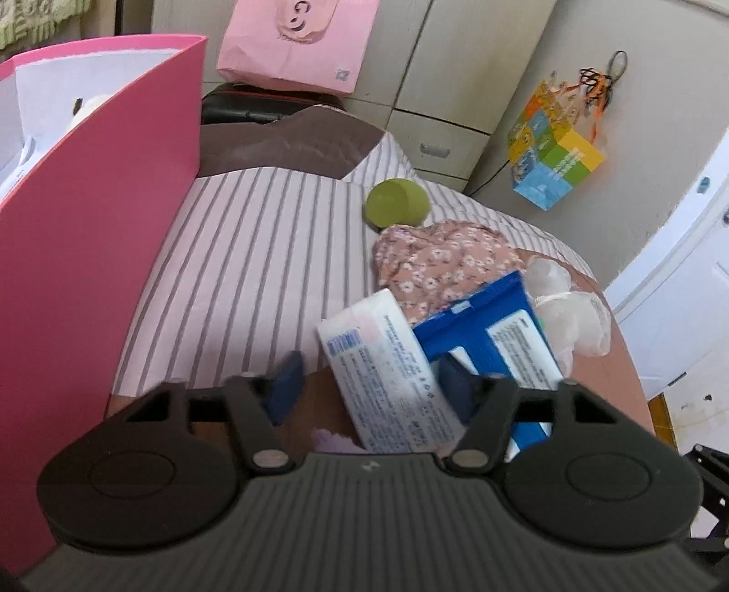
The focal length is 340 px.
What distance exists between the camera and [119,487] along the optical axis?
0.133 feet

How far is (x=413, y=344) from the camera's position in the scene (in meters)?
0.143

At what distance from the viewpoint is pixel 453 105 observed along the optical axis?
0.862 meters

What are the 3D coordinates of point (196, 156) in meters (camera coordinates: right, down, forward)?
(-0.124, -0.091, 0.211)

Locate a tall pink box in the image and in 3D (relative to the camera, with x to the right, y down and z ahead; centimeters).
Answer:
[91, 228], at (-10.0, -1.9, 9.1)

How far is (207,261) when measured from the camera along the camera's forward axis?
182 mm

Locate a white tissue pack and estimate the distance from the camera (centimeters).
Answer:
(383, 364), 14.2 centimeters

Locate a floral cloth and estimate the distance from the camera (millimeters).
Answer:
(438, 260), 170 millimeters

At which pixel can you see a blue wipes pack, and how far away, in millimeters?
[483,328], 155 millimeters

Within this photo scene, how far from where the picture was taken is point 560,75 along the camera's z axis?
0.660 meters

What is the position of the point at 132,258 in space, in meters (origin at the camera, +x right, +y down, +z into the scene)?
(-0.114, -0.012, 0.136)

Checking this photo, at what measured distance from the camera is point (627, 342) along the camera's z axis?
66.4 cm

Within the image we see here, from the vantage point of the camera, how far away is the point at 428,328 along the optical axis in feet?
0.536

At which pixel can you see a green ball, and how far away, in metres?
(397, 201), 0.227 metres

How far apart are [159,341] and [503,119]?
107.8 cm

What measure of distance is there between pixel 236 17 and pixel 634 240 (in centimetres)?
90.0

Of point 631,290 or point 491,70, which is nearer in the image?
point 631,290

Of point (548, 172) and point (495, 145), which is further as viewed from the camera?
point (495, 145)

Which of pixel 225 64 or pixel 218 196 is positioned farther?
pixel 225 64

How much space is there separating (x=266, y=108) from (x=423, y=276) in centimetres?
62.8

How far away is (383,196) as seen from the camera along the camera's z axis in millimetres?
230
